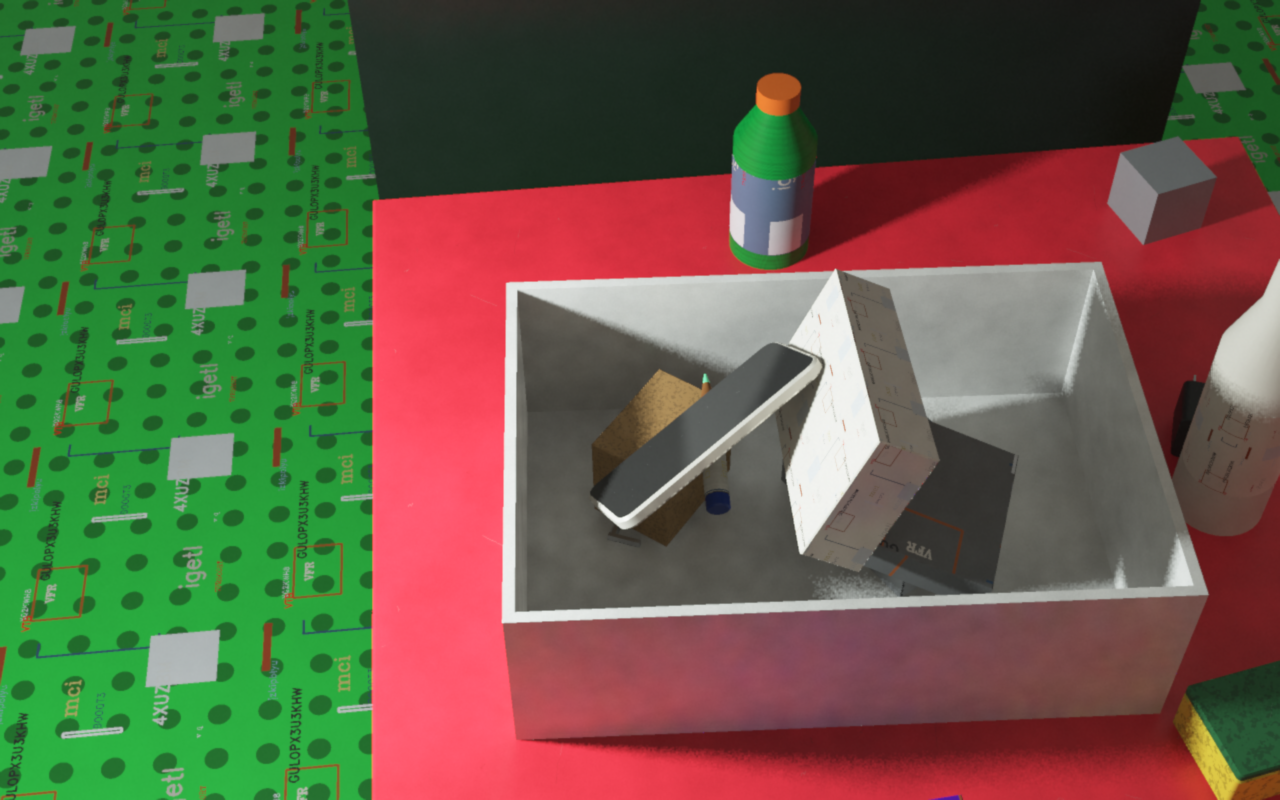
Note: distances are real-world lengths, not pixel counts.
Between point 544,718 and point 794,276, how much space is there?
0.320 metres

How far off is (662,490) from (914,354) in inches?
10.17

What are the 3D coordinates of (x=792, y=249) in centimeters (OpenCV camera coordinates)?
(11.2, -11.0, 125.7)

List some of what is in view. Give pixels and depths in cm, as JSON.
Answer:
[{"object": "box", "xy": [952, 519], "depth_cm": 97.7}, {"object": "phone", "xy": [703, 433], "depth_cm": 99.5}]

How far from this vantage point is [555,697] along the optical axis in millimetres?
971

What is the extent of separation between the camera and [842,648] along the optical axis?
3.105 feet

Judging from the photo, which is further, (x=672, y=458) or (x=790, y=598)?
(x=790, y=598)

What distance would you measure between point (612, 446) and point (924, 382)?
240 mm

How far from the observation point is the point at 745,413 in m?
0.983

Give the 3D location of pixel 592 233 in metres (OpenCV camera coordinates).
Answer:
(-0.036, -0.126, 1.295)

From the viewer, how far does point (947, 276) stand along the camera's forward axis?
109.1 cm

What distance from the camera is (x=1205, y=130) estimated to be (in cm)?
239.6

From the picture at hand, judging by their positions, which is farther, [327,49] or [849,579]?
[327,49]

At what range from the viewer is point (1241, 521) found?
1.089m

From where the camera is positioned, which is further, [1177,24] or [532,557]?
[1177,24]

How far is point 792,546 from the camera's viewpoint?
109.3cm

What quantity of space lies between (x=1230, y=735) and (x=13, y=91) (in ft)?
6.745

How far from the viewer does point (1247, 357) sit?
99.8 cm
